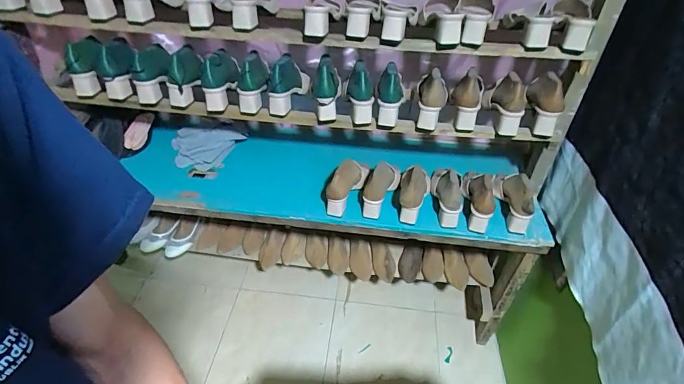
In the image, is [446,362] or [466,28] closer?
[466,28]

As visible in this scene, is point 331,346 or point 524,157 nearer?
point 524,157

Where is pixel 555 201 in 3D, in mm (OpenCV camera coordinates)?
(645, 28, 1150)

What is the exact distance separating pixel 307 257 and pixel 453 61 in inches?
33.63

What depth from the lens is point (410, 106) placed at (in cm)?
110.8

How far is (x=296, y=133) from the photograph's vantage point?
1.439 m

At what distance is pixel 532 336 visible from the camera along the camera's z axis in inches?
46.93

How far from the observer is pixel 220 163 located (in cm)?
125.0

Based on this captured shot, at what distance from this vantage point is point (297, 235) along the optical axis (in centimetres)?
148.6

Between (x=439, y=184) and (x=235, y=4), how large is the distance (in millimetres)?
703

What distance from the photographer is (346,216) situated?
42.67 inches

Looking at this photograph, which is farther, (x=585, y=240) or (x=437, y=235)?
(x=437, y=235)

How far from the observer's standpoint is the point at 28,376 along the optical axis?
0.213 meters

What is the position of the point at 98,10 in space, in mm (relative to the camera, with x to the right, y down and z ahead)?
(-568, -425, 891)

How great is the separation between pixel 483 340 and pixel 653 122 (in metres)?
0.979

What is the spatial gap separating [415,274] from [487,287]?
263mm

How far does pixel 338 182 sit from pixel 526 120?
54.7 cm

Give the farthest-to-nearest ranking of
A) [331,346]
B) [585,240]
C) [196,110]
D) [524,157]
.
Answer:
1. [331,346]
2. [524,157]
3. [196,110]
4. [585,240]

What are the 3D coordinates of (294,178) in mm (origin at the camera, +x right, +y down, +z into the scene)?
(-154, -45, 1229)

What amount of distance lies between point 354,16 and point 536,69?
0.651 metres

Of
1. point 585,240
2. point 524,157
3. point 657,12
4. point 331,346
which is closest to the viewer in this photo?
point 657,12

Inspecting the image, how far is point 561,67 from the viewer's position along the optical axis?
117.5cm

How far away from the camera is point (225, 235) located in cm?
150.9
